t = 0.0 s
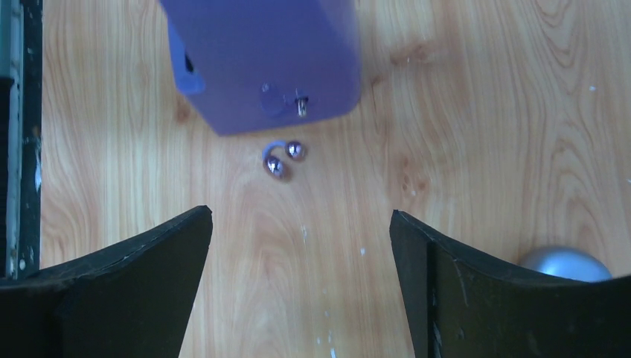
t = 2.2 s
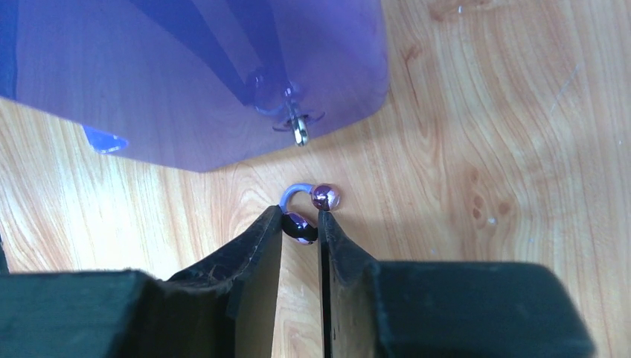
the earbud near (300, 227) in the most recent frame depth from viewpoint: 14.8 centimeters.
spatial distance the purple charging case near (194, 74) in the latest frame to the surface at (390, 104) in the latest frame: 9.8 centimeters.
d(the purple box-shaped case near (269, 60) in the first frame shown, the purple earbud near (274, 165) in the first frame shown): 7.7 centimeters.
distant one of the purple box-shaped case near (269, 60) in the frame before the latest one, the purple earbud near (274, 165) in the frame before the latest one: The purple earbud.
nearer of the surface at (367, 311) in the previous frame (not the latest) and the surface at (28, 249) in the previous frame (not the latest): The surface at (367, 311) in the previous frame (not the latest).
